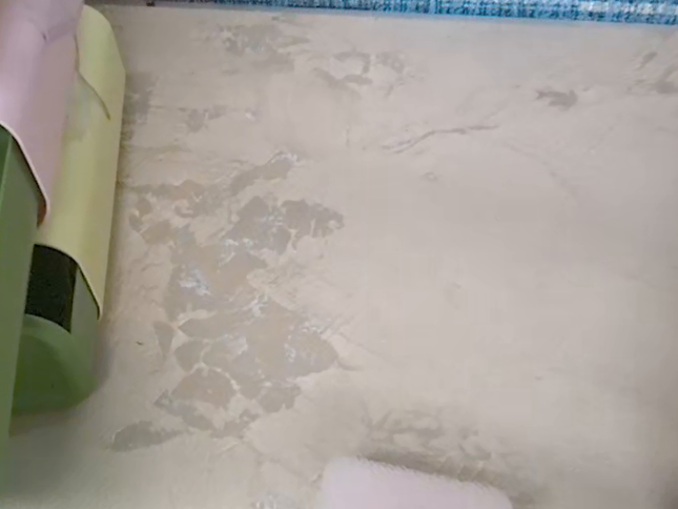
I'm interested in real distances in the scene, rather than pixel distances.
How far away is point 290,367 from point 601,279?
0.155m

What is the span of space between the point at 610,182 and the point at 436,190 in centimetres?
8.7

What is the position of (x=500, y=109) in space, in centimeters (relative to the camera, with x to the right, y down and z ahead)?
(8.9, -8.0, 45.7)

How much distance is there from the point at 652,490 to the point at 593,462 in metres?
0.022

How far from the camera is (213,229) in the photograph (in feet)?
1.341

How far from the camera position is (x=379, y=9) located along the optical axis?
1.855 feet

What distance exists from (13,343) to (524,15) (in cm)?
43.1

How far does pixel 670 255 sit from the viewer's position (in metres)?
0.385

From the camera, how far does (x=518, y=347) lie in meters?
0.355

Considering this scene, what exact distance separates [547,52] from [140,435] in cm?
33.7

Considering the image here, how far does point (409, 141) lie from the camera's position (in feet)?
1.459

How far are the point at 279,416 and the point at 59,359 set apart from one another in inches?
4.16

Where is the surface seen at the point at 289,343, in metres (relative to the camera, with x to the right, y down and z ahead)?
(-0.028, 0.042, 0.359)

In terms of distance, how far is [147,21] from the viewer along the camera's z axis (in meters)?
0.551

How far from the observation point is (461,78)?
47.9 cm

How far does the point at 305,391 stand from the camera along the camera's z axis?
0.342m

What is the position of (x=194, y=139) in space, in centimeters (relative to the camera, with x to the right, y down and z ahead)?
(-9.8, -7.0, 45.9)

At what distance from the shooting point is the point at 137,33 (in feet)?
1.780
